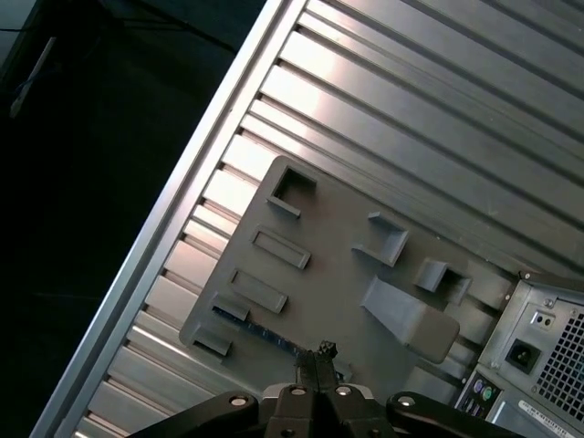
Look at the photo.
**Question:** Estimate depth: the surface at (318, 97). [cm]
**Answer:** 36.0 centimetres

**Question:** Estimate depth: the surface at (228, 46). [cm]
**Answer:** 118.6 centimetres

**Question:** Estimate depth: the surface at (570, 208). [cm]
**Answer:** 36.0 centimetres

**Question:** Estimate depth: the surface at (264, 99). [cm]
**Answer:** 36.2 centimetres

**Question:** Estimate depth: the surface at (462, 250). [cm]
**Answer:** 35.9 centimetres

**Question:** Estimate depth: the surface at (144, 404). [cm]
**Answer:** 35.3 centimetres

